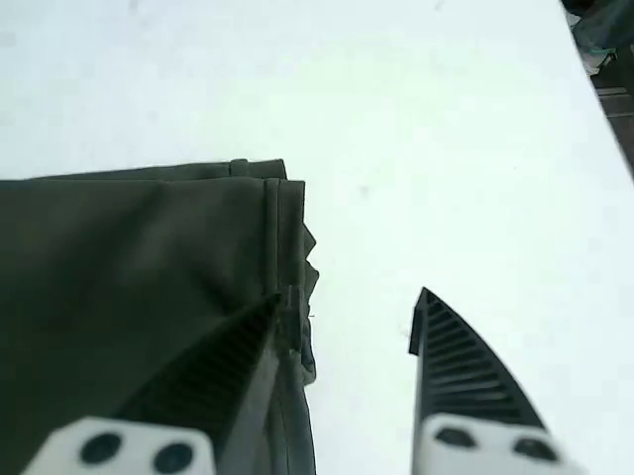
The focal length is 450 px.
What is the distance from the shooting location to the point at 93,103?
0.22 meters

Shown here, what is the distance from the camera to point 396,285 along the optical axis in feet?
0.77

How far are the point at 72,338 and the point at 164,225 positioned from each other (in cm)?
5.9

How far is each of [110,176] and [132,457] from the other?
0.17m

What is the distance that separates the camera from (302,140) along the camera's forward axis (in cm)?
24.4

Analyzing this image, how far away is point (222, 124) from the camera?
234 millimetres

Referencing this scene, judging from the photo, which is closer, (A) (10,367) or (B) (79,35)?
(A) (10,367)

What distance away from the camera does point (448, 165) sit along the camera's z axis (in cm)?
26.3

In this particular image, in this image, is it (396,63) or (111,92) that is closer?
(111,92)

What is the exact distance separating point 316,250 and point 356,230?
25 mm

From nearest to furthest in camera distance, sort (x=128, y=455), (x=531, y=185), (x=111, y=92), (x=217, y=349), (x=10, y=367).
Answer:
(x=128, y=455) < (x=217, y=349) < (x=10, y=367) < (x=111, y=92) < (x=531, y=185)

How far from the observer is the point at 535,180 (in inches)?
10.89

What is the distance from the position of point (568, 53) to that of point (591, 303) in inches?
7.10

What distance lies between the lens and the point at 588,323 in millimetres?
256

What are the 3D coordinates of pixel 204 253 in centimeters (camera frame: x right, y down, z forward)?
(-5.6, 0.7, 20.2)

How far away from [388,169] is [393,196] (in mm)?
16

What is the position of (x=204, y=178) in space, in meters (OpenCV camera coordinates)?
(-0.059, -0.029, 0.215)

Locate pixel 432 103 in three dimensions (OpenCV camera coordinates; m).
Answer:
(0.064, -0.082, 0.273)

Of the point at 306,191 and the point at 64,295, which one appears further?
the point at 306,191

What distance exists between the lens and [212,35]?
24.7cm

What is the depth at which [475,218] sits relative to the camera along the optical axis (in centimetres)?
25.7

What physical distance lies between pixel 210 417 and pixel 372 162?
0.623 feet

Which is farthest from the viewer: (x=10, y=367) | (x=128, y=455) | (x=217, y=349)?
(x=10, y=367)
